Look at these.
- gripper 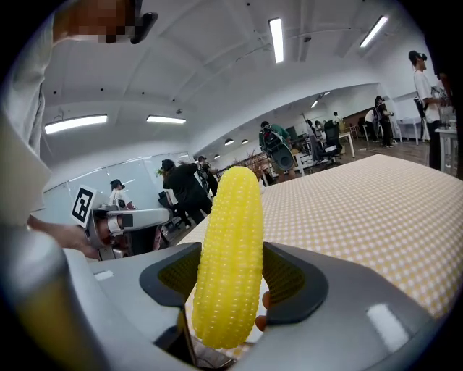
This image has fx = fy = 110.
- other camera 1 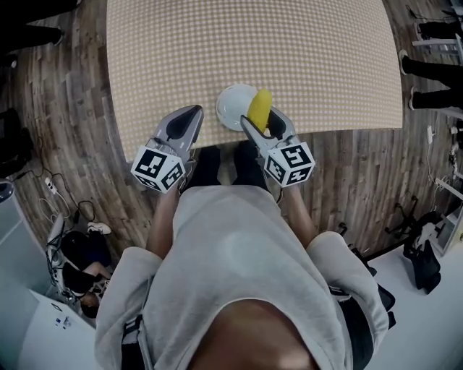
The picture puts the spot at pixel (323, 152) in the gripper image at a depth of 2.05 m.
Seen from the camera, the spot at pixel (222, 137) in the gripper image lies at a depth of 3.99 m.
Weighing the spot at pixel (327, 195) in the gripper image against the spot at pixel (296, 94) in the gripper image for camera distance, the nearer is the spot at pixel (327, 195) in the gripper image.
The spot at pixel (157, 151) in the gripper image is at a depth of 3.18 m.
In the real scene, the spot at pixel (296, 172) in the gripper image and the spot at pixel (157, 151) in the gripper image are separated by 4.72 m, point to point.
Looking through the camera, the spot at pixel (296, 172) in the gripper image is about 3.28 m away.
